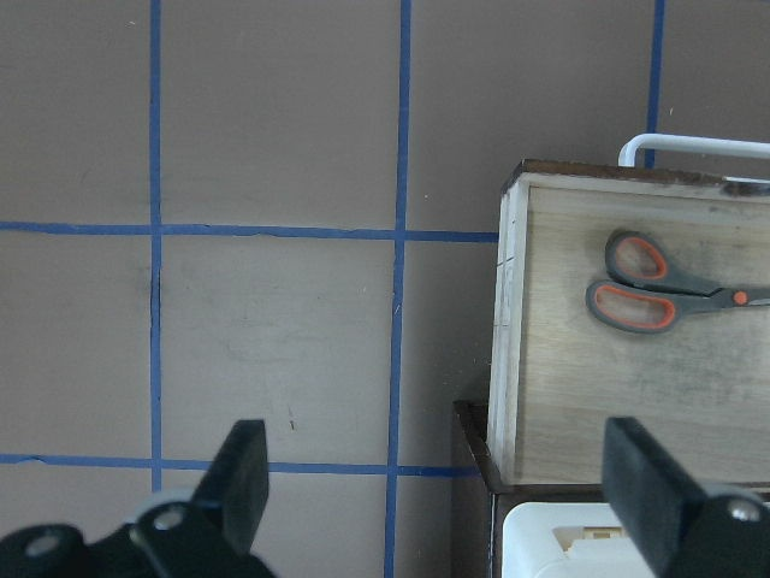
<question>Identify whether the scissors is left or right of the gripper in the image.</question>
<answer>Right</answer>
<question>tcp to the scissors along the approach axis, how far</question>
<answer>278 mm</answer>
